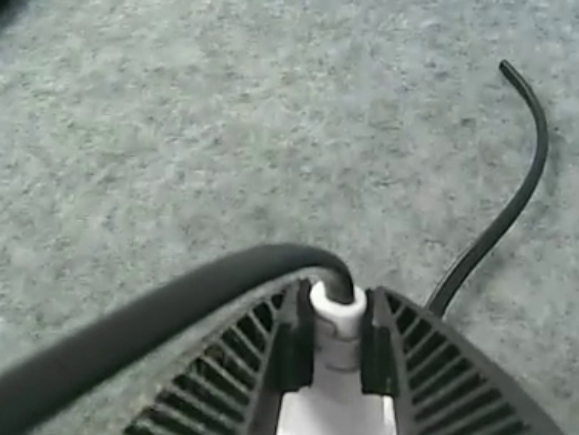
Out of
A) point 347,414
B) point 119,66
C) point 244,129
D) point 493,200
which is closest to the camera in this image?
point 347,414

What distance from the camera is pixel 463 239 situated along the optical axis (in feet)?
0.666

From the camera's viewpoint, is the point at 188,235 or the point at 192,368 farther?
the point at 188,235

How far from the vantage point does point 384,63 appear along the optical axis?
25.3 centimetres

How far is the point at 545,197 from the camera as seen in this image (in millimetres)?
204

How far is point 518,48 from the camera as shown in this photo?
9.51 inches

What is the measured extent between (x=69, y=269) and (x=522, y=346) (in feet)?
0.467

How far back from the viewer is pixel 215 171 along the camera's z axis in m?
0.242

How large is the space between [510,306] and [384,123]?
0.264ft

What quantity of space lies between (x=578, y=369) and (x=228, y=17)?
196 mm

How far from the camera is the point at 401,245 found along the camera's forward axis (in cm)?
20.7

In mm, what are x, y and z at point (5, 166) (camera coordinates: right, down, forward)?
(-101, -19, 267)

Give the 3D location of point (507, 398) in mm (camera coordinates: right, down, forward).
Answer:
(31, 26, 95)

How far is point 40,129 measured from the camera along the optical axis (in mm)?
275

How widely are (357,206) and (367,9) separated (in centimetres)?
9.6

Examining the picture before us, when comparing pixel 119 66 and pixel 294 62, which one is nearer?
pixel 294 62

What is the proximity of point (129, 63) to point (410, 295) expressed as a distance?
0.513ft

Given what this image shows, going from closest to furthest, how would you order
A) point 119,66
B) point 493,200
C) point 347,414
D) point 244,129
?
point 347,414 → point 493,200 → point 244,129 → point 119,66

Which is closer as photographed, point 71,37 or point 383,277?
point 383,277

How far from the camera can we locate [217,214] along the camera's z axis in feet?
0.758

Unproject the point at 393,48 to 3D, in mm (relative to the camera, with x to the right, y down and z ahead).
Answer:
(39, -64, 256)

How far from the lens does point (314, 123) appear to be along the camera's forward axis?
24.4 centimetres

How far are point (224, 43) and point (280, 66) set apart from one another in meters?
0.029
